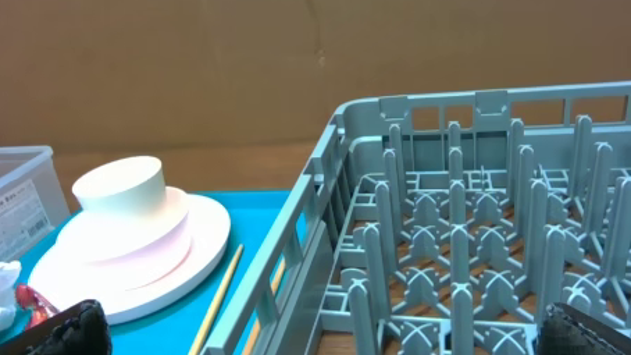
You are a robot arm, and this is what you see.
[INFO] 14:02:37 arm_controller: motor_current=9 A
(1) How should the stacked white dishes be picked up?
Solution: Gently, one at a time from the top.
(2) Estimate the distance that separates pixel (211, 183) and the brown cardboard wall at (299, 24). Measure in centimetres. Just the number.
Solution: 23.4
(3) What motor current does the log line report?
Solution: The log line reports a motor current of 9 A.
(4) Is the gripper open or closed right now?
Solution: The gripper is open, with its two dark fingertips far apart.
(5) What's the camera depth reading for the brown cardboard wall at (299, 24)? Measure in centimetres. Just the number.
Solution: 57.0
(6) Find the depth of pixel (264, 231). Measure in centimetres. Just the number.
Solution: 45.6
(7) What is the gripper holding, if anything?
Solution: Nothing, it looks empty.
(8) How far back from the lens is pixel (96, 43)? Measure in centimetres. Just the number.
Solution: 65.6
